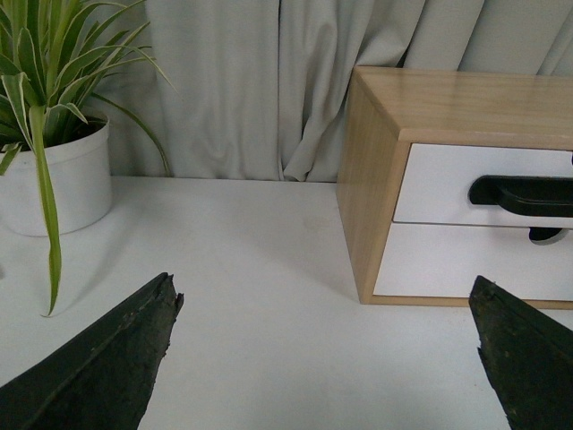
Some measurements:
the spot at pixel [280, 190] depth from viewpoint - 61.9 cm
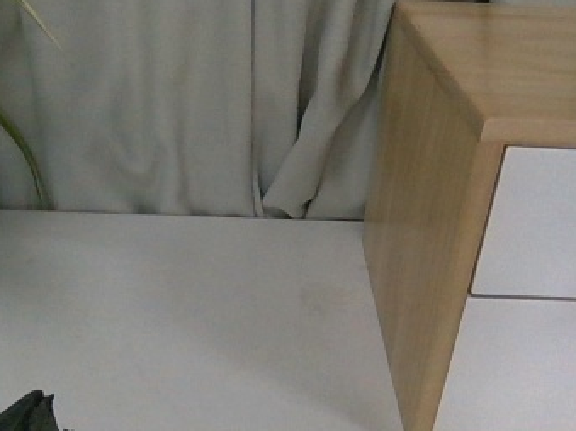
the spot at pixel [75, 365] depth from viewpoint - 44.5 cm
